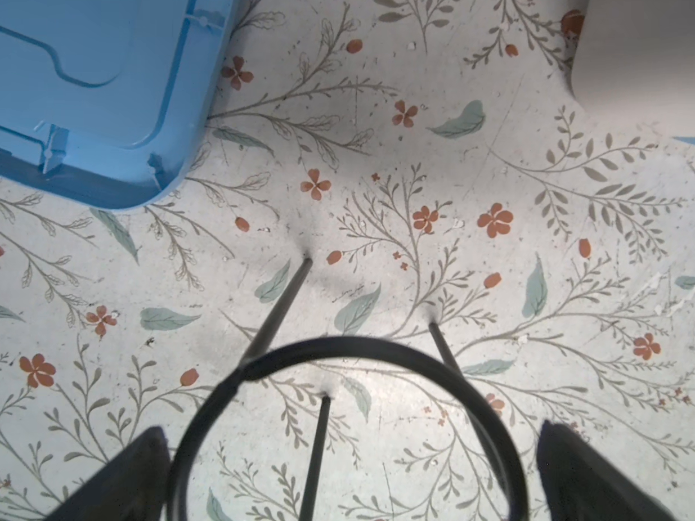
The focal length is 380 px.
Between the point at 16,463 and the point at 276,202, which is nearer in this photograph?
the point at 276,202

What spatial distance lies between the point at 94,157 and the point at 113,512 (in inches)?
6.48

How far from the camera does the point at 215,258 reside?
198 millimetres

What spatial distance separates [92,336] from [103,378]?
2.3 cm

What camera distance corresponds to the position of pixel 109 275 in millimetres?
201

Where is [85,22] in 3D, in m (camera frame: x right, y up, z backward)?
(-0.122, 0.104, -0.171)

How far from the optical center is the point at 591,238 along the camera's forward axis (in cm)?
19.2

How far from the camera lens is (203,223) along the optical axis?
0.638 feet

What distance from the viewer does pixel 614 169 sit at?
0.184 meters

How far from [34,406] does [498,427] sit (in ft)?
0.806

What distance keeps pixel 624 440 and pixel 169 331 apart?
255mm

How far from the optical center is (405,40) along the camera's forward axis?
17.4 centimetres

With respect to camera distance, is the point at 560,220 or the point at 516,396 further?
the point at 516,396

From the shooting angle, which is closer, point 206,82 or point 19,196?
point 206,82

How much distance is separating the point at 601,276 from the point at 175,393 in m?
0.235

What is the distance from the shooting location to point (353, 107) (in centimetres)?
18.1

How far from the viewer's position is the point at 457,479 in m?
0.221

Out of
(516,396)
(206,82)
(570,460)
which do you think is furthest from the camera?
(516,396)

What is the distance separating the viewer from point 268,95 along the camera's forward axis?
0.593 feet

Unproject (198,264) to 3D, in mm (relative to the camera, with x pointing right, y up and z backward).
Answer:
(-77, -1, -199)

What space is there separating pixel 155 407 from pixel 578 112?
0.264m

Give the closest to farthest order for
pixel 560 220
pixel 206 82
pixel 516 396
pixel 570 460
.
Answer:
pixel 570 460 → pixel 206 82 → pixel 560 220 → pixel 516 396

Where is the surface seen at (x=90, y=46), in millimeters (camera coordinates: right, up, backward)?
(-121, 94, -173)
